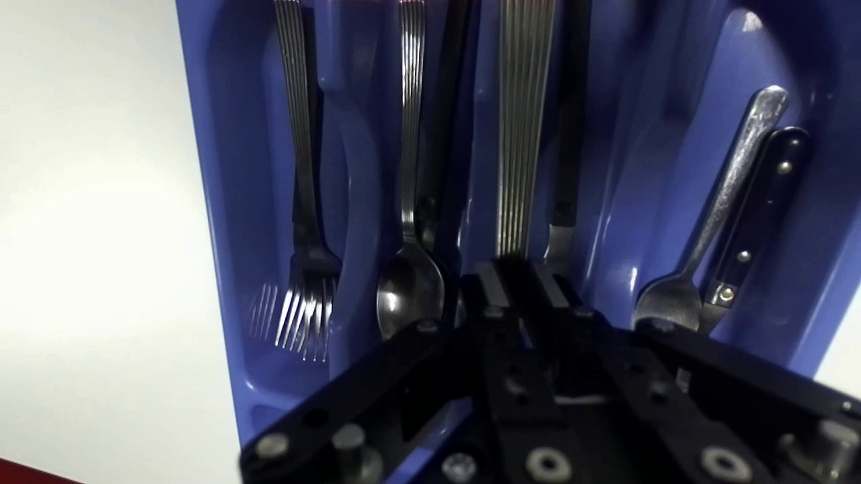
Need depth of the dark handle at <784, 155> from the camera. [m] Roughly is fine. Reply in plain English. The distance from the camera to the dark handle at <784, 155> is 0.20 m.
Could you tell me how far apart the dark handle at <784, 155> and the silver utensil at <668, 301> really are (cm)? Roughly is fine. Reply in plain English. The estimated distance from the silver utensil at <668, 301> to the dark handle at <784, 155> is 8 cm.
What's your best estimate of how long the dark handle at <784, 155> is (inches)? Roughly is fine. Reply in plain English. Along its longest axis, the dark handle at <784, 155> measures 3 in.
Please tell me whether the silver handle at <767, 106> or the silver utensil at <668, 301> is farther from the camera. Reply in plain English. Of the silver handle at <767, 106> and the silver utensil at <668, 301>, the more remote from the camera is the silver utensil.
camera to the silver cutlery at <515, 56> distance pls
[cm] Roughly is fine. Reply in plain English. The camera is separated from the silver cutlery at <515, 56> by 14 cm.
